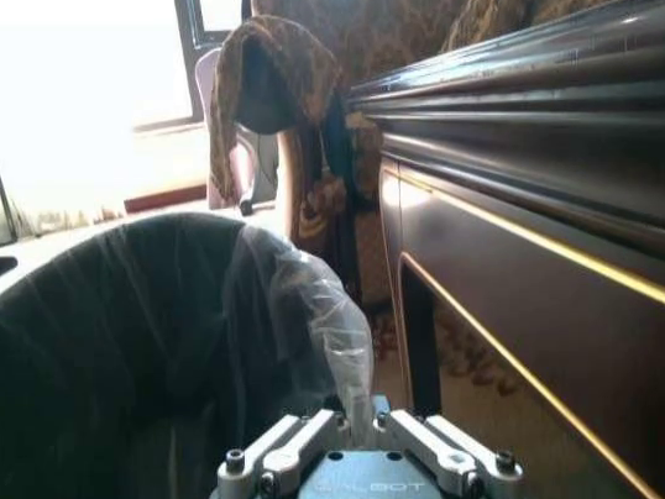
What's the camera depth reading for the whitish liner bag at (329, 330)?
=> ~20.9 cm
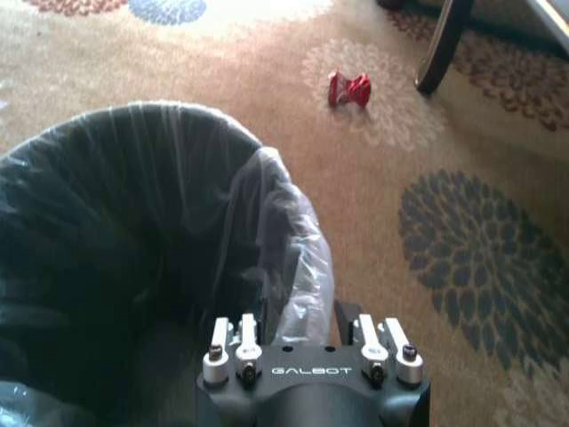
What's the camera depth reading for the point at (494, 101)?
=> ~91.6 cm
